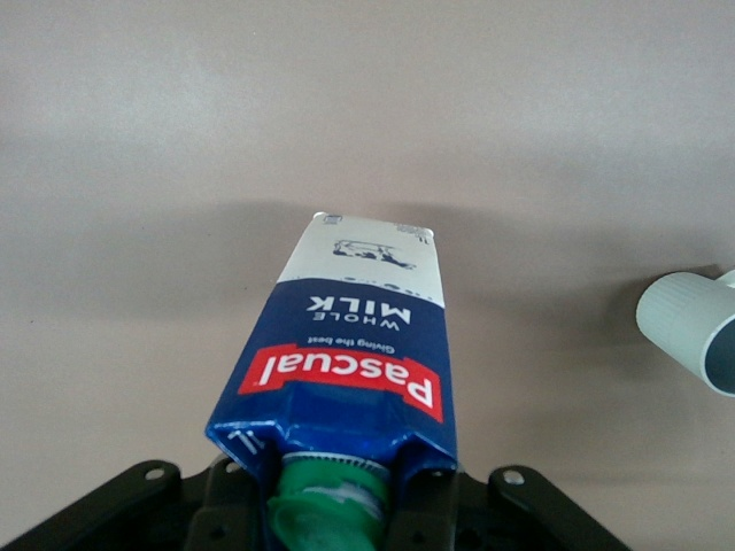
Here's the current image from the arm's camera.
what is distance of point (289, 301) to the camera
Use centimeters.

15.9cm

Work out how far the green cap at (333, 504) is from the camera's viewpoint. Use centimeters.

9.8cm

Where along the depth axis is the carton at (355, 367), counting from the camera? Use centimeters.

12.7cm

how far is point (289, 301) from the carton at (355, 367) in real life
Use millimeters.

44mm

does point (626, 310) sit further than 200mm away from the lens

yep

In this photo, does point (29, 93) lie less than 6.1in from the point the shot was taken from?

nope

